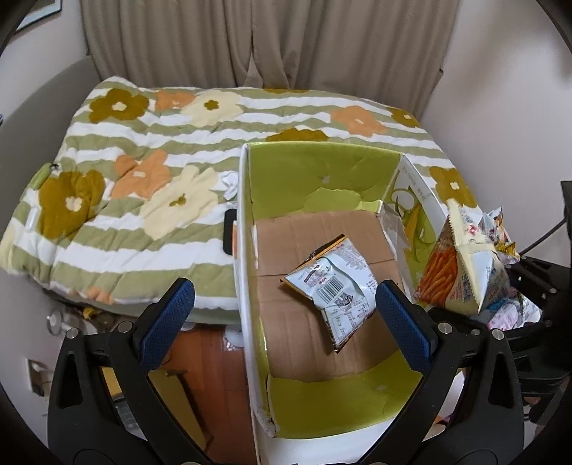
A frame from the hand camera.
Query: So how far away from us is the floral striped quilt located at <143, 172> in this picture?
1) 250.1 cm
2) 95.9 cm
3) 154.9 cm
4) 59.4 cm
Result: 4)
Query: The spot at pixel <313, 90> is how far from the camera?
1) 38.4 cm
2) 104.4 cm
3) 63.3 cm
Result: 2)
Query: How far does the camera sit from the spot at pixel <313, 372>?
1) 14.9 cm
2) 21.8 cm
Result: 2)
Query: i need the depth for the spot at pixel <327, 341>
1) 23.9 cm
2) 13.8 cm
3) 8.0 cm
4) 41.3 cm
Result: 1)
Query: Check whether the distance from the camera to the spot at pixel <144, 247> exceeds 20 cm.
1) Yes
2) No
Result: 1)
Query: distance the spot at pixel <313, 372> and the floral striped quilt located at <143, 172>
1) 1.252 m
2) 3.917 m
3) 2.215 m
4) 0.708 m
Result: 4)
